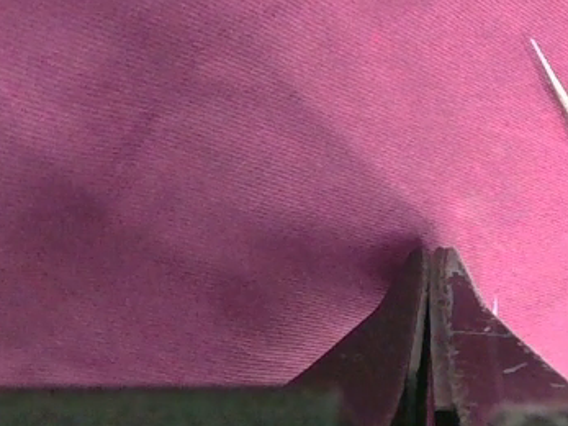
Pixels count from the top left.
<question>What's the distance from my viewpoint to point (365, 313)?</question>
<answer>About 15 centimetres from the camera.</answer>
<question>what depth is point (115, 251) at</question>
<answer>12 centimetres from the camera.</answer>
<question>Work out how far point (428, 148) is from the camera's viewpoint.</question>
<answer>It's about 14 centimetres away.</answer>
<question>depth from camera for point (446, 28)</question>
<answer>Somewhere near 13 centimetres.</answer>
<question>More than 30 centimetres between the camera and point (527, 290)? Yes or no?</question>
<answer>No</answer>
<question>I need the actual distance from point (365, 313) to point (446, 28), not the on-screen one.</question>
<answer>My estimate is 6 centimetres.</answer>
